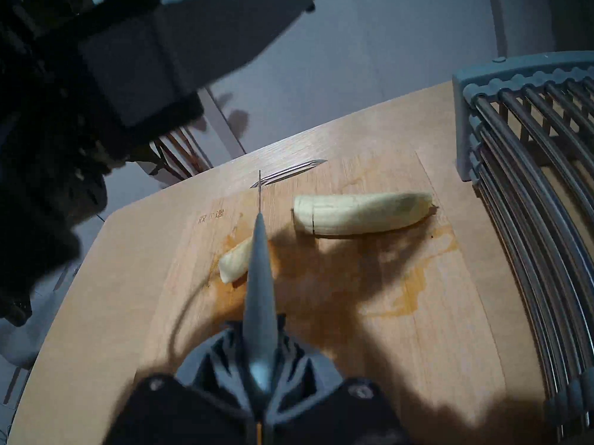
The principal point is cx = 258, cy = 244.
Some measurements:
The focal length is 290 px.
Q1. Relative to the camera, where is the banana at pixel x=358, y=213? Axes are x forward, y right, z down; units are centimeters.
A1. 20.3, 7.1, -2.5

